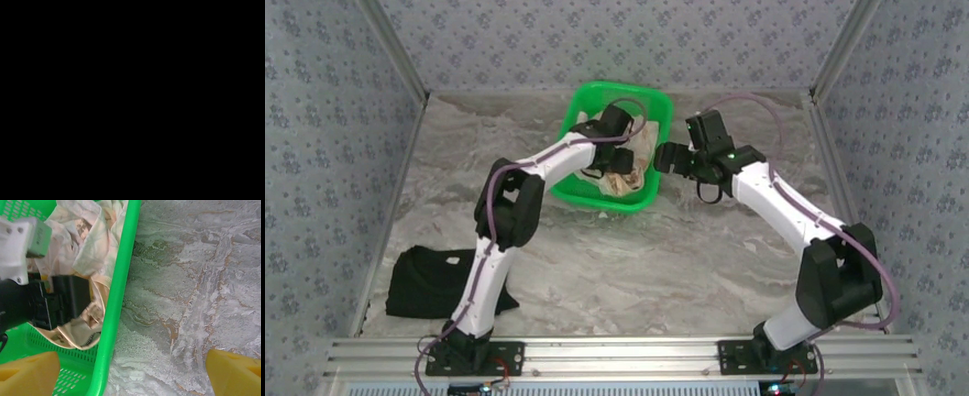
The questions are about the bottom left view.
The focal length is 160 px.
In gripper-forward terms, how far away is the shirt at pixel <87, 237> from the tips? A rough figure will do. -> Approximately 18 cm.
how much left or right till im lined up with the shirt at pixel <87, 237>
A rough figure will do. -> 6 cm left, more or less.
